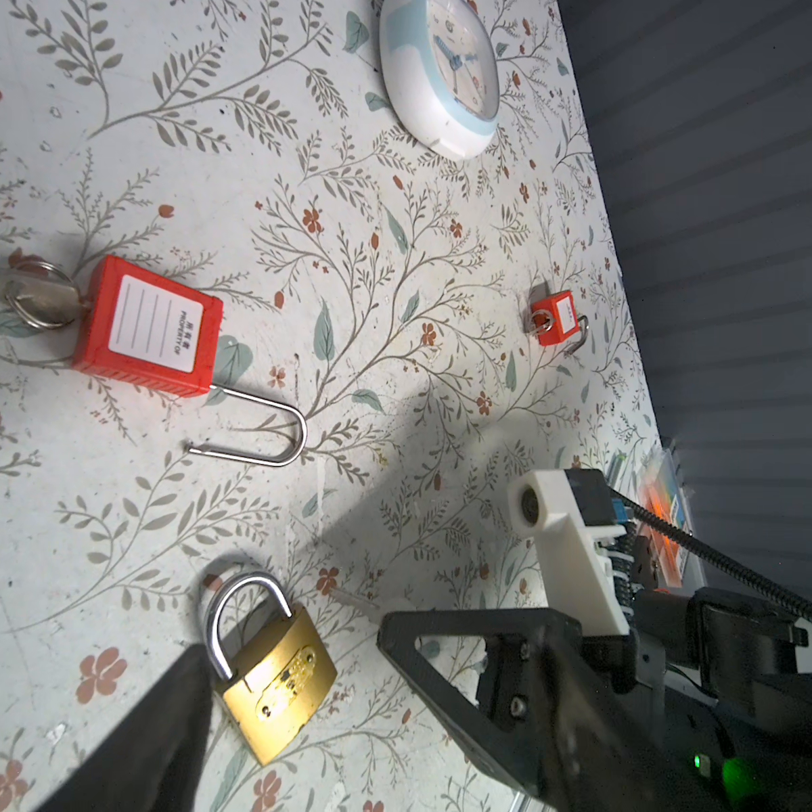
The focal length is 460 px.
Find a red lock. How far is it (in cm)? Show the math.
Position in the image: (149, 331)
Opposite edges: (138, 384), (164, 277)
Size in pixels = sqrt((164 - 138)^2 + (384 - 277)^2) = 110 px
Real size ≈ 4.0 cm
Depth = focal length * real size / size in pixels = 460 * 4.0 / 110 = 16.7 cm
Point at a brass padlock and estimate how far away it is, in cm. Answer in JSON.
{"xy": [275, 681], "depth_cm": 19.5}
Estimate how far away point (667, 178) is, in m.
0.574
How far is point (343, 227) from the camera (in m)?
0.268
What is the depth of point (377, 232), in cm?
28.8
